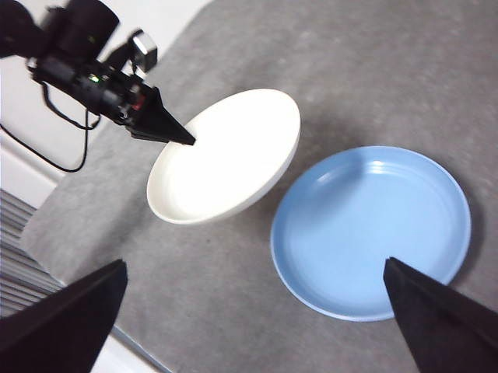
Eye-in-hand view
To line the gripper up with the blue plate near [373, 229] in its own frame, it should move 125 mm right and 108 mm down.
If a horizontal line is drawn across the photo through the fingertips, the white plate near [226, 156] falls above it.
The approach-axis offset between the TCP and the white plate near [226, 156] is 311 mm.
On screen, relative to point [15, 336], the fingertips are higher.
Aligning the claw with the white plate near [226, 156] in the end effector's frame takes 35 mm left and 51 mm down.
